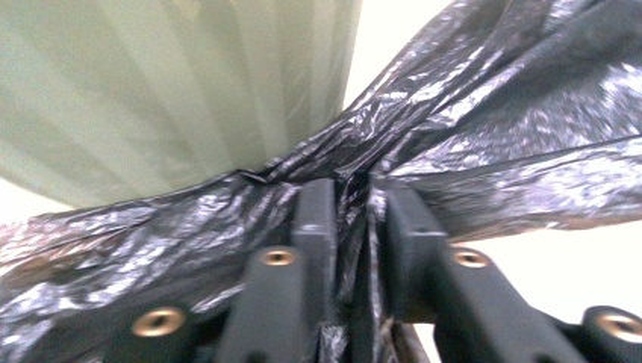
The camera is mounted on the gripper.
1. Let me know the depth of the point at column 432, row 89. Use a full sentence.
The point at column 432, row 89 is at a depth of 0.107 m.
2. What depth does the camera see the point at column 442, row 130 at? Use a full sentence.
From the lens, the point at column 442, row 130 is about 0.106 m away.
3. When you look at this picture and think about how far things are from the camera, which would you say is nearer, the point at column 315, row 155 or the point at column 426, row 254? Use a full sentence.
Between the point at column 315, row 155 and the point at column 426, row 254, the one that comes first in depth is the point at column 426, row 254.
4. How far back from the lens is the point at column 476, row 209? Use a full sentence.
The z-distance from the camera to the point at column 476, row 209 is 0.099 m.
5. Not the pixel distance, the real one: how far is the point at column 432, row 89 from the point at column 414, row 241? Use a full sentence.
Going straight from the point at column 432, row 89 to the point at column 414, row 241 covers 0.059 m.
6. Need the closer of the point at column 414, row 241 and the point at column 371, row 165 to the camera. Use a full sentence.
When the point at column 414, row 241 and the point at column 371, row 165 are compared by distance to the camera, the closer is the point at column 414, row 241.
